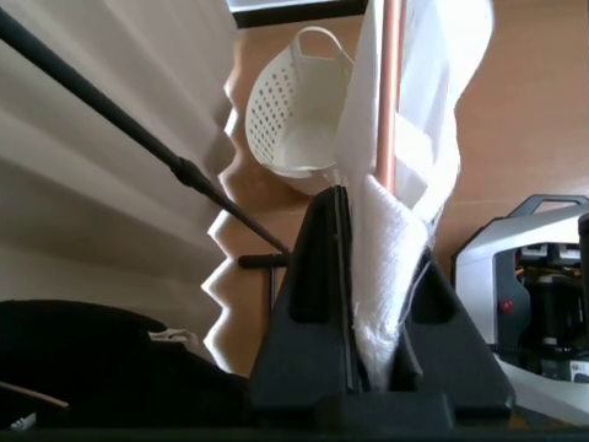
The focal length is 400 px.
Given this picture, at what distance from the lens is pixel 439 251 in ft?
4.020

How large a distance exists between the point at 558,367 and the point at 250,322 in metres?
0.889

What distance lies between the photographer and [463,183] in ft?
4.150

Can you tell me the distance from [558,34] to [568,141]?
0.411m

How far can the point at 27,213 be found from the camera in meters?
0.652

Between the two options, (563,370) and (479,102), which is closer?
(563,370)

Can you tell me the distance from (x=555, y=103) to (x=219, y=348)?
137.7cm

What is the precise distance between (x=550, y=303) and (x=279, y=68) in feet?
3.254

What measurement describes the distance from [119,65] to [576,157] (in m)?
1.294

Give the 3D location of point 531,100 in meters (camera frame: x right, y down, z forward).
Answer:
(0.800, -0.408, 1.274)

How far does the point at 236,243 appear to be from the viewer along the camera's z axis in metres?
1.423

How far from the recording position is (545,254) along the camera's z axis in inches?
39.47

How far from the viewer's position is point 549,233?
0.945m

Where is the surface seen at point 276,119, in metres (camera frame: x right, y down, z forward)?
(-0.057, -0.342, 1.350)

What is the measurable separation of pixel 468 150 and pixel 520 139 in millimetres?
170

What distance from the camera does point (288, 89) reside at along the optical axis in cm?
130.2

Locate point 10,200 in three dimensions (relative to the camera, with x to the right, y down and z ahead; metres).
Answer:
(-0.424, -0.030, 0.623)

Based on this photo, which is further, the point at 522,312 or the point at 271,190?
the point at 271,190

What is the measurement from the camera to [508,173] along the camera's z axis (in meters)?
1.233

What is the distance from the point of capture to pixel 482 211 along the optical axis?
122.9 cm
